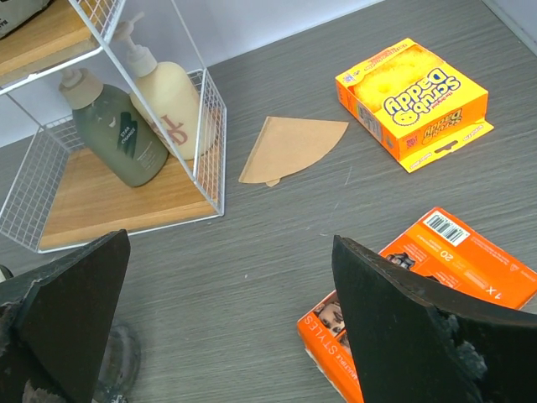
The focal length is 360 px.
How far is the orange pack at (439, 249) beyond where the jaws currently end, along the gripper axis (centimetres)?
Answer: Approximately 9.0 centimetres
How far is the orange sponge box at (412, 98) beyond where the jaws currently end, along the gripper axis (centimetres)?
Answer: Approximately 25.8 centimetres
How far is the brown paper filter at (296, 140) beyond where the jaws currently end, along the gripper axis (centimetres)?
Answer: Approximately 28.7 centimetres
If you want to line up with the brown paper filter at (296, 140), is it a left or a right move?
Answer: Right
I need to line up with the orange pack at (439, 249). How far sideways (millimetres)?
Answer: Right by 184 millimetres
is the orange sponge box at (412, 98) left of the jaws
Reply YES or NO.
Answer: NO
